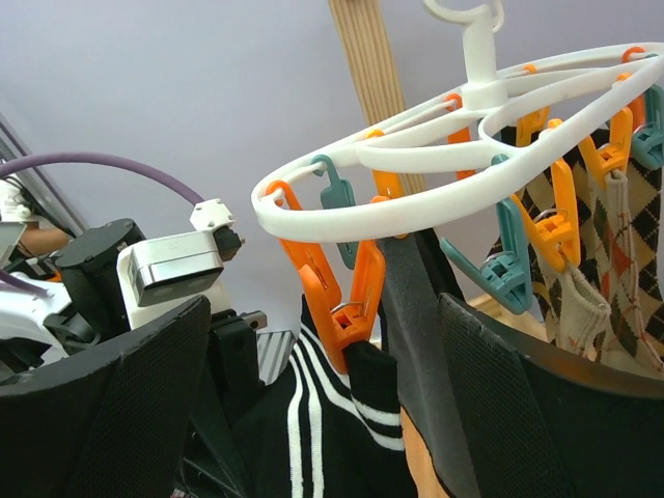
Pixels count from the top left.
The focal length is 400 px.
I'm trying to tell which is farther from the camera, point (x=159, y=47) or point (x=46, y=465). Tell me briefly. Probably point (x=159, y=47).
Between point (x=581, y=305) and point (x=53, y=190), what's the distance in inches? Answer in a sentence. It's about 32.3 inches.
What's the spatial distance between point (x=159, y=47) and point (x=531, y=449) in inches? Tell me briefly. Best guess: 24.4 inches.
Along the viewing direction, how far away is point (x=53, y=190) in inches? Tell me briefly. 28.2 inches, roughly.
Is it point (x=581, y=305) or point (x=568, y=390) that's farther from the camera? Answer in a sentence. The more distant is point (x=581, y=305).
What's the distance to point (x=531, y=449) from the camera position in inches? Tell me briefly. 3.1 inches, roughly.
